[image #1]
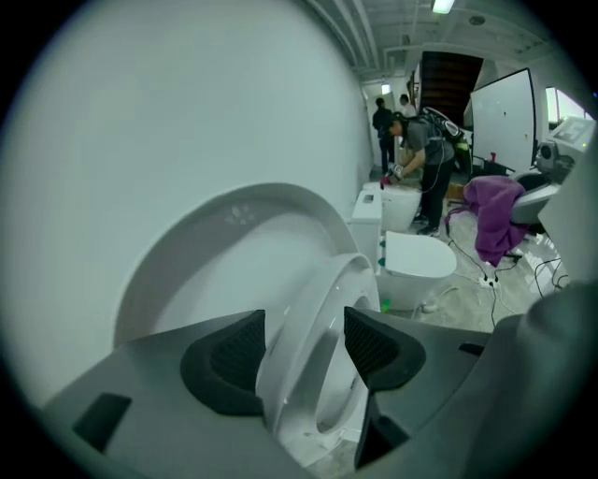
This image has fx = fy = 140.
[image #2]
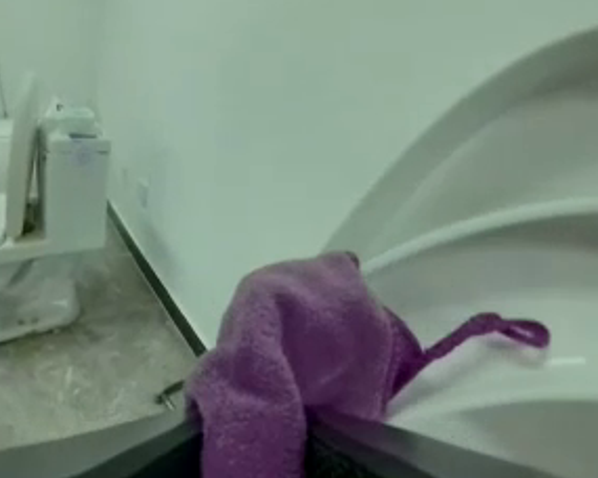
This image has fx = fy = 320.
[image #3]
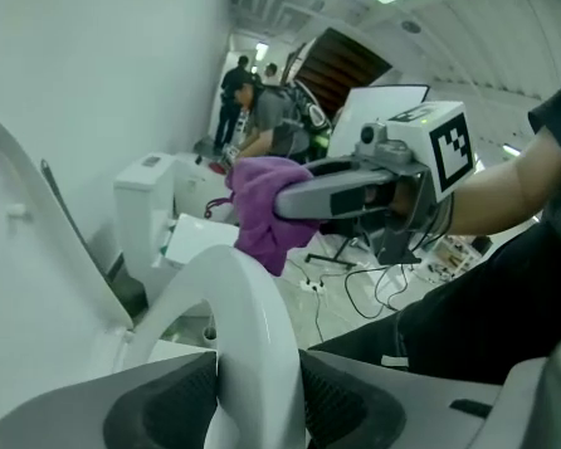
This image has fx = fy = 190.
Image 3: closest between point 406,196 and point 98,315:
point 406,196
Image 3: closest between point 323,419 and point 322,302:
point 323,419
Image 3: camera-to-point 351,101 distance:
233.4 cm
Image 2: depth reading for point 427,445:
7.1 cm
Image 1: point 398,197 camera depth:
136.2 cm
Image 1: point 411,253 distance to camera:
72.4 cm
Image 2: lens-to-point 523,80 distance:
12.2 cm
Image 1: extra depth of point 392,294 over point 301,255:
55.0 cm
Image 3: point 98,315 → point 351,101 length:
306.4 cm
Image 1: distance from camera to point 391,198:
140.7 cm
